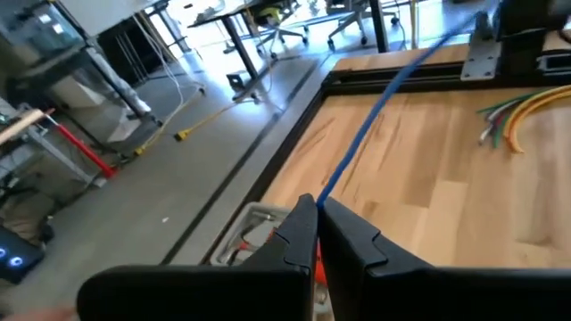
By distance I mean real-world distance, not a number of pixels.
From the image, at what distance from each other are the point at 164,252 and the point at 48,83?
2089 millimetres

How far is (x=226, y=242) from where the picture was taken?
46.2cm

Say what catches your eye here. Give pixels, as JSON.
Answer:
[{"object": "blue cord", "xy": [375, 116]}]

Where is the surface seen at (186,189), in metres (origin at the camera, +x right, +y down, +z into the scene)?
(-0.750, 0.195, 2.139)

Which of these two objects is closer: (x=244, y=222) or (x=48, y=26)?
(x=244, y=222)

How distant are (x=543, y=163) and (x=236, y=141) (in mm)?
2172

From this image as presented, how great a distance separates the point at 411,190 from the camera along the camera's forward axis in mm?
434

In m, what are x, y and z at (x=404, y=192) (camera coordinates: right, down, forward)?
(0.177, 0.044, 0.437)

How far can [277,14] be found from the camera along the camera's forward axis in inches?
131.24

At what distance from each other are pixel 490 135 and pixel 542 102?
0.09m

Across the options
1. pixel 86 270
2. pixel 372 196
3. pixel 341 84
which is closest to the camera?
pixel 372 196

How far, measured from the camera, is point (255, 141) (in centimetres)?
230.3

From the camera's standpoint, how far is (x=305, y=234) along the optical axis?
7.3 centimetres

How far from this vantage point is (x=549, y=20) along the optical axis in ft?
1.38

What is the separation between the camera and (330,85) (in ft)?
2.36

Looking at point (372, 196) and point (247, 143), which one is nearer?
point (372, 196)

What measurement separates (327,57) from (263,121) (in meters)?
1.10

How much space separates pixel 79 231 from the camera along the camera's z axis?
7.399ft
